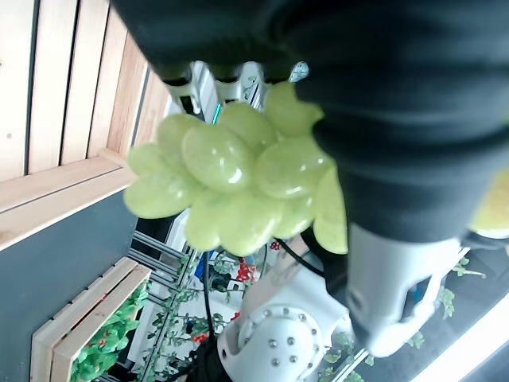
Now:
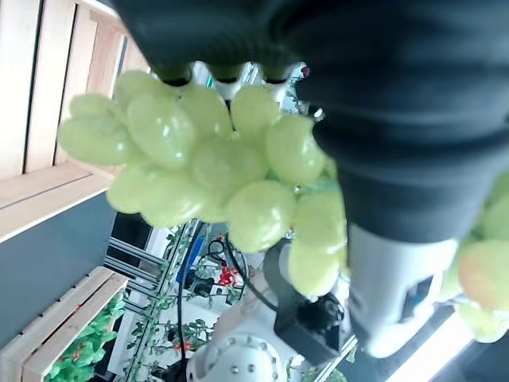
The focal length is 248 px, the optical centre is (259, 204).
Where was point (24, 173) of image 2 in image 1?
[60, 165]
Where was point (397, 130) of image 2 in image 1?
on the gripper
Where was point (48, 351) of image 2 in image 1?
[77, 337]
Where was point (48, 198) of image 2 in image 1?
[82, 189]
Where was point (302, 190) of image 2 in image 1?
hidden
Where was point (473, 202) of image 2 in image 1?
on the gripper
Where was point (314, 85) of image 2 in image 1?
on the gripper
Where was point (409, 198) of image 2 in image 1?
on the gripper
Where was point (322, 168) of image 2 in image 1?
hidden
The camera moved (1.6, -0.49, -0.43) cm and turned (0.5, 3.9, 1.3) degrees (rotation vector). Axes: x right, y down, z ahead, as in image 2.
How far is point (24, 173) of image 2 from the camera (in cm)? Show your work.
In image 1: (60, 165)
Lens distortion: small
Without the rotation = (60, 165) rotated by (-0.5, -3.9, -1.3) degrees = (30, 170)
Parallax in x = 30 - 24 = 6 px, too small to triangulate
Depth: about 49.6 cm
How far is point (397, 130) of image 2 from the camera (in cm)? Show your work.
In image 1: it moves with the camera, so can't triangulate
Depth: about 5.9 cm
